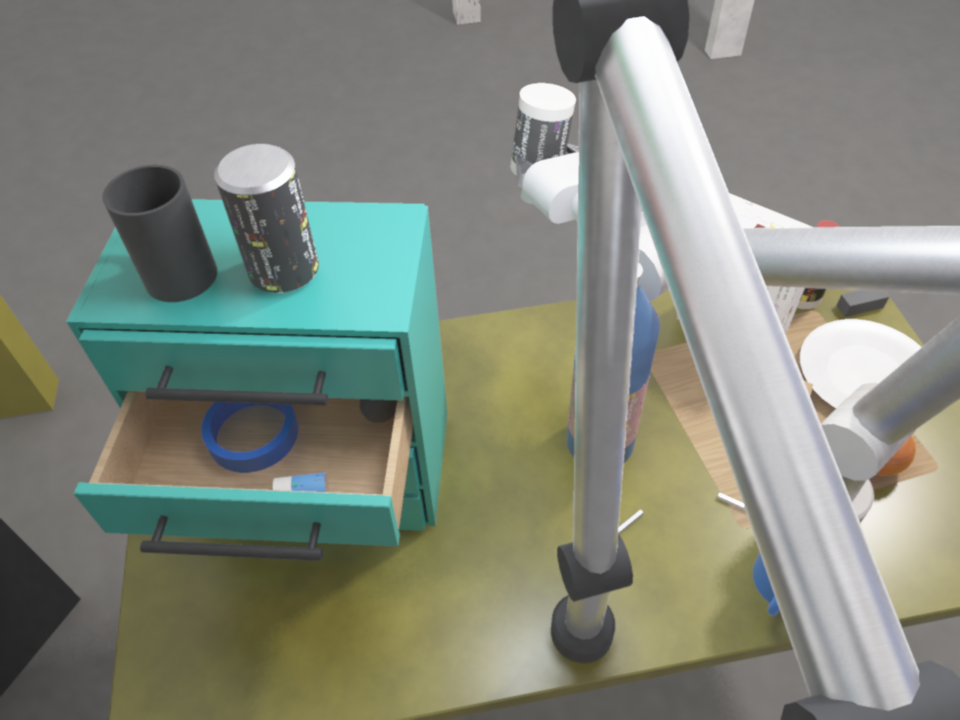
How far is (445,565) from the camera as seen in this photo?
0.951 m

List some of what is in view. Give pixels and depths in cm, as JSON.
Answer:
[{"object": "mug", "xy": [161, 232], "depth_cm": 67.9}, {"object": "block", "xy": [861, 302], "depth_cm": 116.8}]

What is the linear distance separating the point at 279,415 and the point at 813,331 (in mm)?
749

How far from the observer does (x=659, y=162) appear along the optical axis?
38.0 centimetres

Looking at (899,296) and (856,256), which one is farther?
(899,296)

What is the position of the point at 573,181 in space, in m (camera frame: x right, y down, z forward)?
(0.110, -0.209, 0.948)

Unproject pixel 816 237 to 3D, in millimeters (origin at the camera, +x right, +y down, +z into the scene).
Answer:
(310, -113, 744)

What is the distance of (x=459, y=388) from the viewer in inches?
44.00

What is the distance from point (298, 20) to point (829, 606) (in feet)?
10.290

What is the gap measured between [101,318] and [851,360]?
94.7 centimetres

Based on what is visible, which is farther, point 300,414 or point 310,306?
point 300,414

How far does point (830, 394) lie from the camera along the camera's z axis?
1.080 m

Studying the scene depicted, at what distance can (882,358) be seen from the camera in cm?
112.7

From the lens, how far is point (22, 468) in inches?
70.18

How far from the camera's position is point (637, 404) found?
3.080ft

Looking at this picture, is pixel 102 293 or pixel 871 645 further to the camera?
pixel 102 293

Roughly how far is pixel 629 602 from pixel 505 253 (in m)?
1.388

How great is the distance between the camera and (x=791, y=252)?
75.7 centimetres
